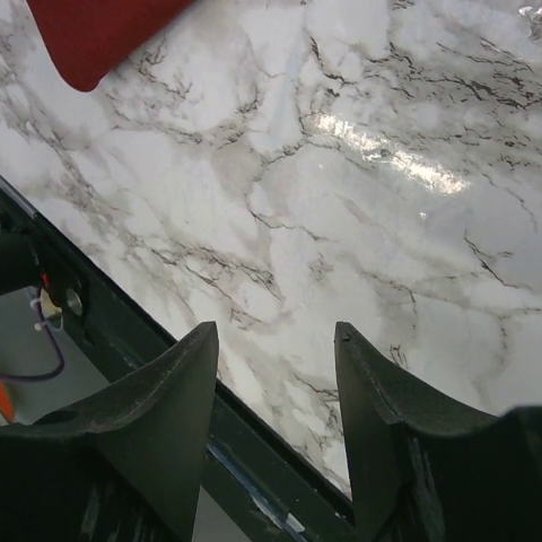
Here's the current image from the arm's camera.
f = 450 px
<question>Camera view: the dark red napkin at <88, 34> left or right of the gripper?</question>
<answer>Left, as far as I can tell.</answer>
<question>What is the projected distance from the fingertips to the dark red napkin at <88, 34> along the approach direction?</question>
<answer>About 21.8 centimetres along the axis.</answer>
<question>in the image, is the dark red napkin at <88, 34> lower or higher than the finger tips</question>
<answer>The dark red napkin at <88, 34> is higher in the image.</answer>
